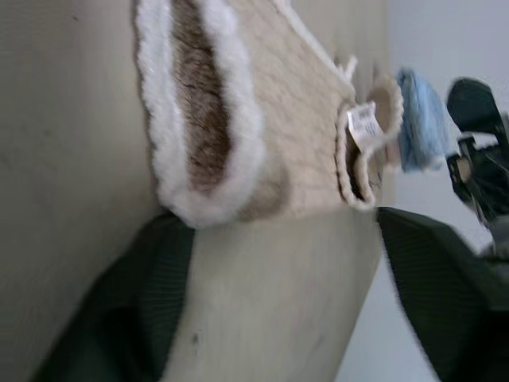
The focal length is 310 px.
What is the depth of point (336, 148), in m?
0.24
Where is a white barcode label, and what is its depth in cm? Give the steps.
Location: (364, 129)
Edge pixels: (358, 106), (371, 146)
Apparent size = sqrt((371 - 358)^2 + (146 - 106)^2) = 42 px
Physical size: about 3.5 cm
Distance from the camera = focal length * physical size / apparent size = 310 * 3.5 / 42 = 25.8 cm
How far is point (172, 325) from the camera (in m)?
0.08
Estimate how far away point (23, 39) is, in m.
0.07
